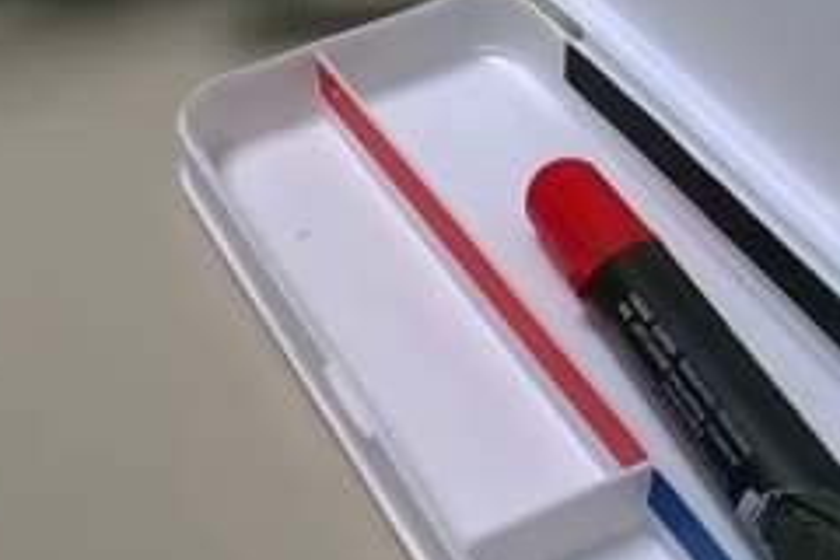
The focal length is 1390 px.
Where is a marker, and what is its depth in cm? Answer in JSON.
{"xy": [754, 446], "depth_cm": 21.6}
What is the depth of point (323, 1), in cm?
33.6
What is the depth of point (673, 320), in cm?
23.5
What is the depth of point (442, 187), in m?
0.28
